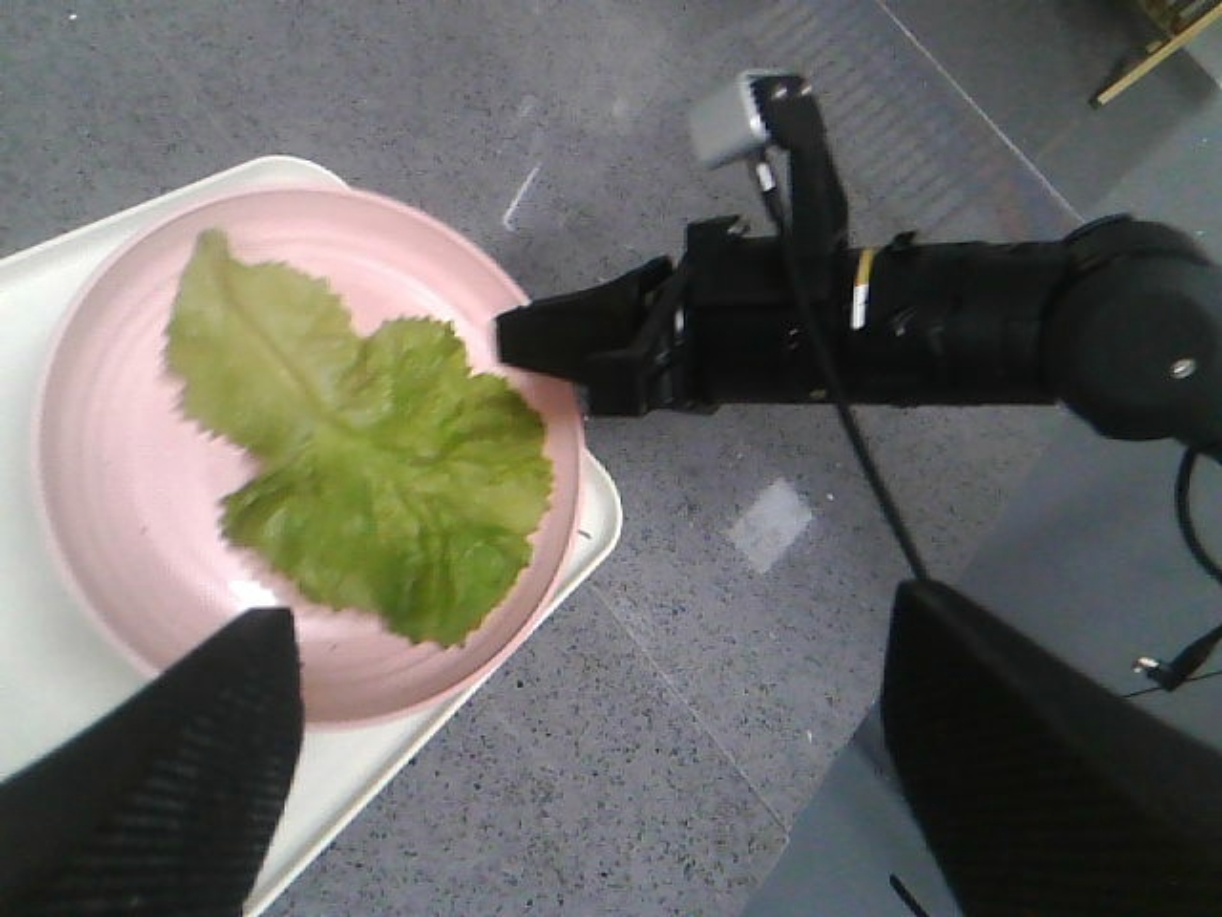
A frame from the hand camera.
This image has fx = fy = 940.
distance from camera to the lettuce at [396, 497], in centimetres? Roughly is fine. About 37 centimetres.
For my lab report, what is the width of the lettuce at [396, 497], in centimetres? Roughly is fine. Close to 14 centimetres.
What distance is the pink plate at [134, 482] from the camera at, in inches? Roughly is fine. The depth is 14 inches.
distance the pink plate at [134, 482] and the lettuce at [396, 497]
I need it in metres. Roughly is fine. That's roughly 0.10 metres.
